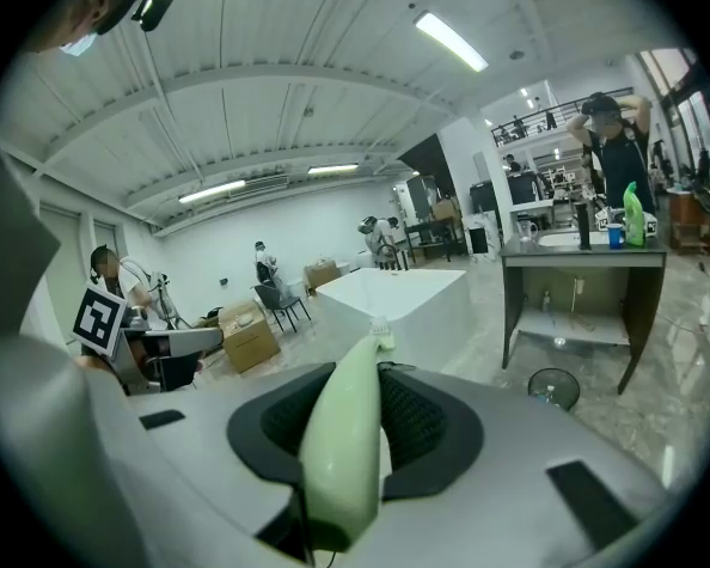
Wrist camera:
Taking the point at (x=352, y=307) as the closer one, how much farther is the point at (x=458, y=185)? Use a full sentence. In this image, the point at (x=458, y=185) is behind the point at (x=352, y=307) by roughly 180 cm.
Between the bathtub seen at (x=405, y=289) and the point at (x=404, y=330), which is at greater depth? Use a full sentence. Depth comparison of the bathtub seen at (x=405, y=289) and the point at (x=404, y=330): the farther is the bathtub seen at (x=405, y=289).
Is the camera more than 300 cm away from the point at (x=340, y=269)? yes
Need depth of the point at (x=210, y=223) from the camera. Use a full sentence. By my estimate, the point at (x=210, y=223) is 340 cm from the camera.
